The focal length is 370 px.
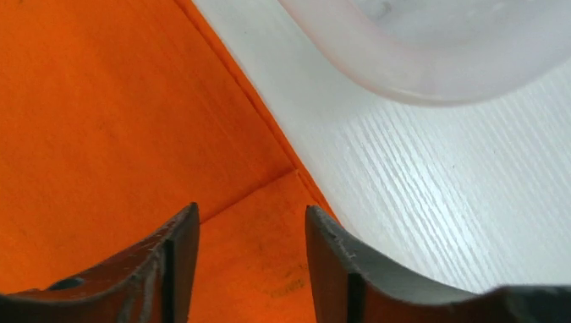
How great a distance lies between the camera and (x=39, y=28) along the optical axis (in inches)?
7.98

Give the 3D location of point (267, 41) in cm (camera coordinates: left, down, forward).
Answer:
(1.0, -6.5, 19.7)

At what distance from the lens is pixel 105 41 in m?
0.201

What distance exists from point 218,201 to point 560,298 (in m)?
0.179

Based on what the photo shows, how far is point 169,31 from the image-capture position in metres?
0.199

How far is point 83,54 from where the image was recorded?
20.2 cm

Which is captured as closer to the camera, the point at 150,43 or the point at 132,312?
the point at 132,312

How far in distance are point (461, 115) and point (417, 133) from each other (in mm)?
24

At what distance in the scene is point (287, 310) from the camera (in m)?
0.203

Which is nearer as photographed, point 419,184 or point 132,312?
point 132,312

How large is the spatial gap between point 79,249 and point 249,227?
4.06 inches

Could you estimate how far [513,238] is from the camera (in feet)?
0.640

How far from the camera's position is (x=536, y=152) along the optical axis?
193 millimetres

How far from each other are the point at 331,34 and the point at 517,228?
14.0cm

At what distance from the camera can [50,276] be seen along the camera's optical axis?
0.688 feet

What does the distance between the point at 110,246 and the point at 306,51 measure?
157mm

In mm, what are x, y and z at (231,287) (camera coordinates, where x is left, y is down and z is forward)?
(31, 71, 204)

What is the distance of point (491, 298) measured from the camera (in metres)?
0.039

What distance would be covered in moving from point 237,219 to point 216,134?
4.8cm

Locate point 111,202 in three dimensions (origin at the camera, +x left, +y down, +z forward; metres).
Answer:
(0.101, 0.024, 0.206)

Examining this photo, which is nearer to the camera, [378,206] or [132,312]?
[132,312]
